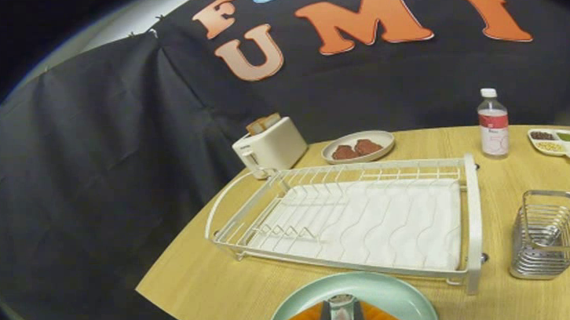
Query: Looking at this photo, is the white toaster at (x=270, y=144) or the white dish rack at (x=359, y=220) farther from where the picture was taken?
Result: white toaster
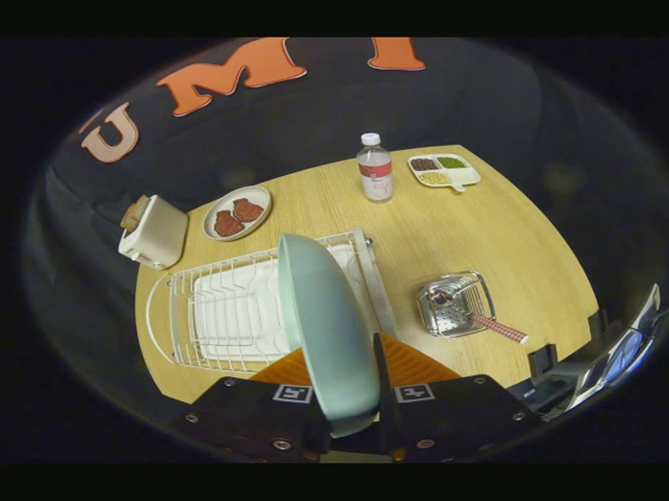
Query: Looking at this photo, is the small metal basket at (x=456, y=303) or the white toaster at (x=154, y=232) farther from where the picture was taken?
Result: white toaster
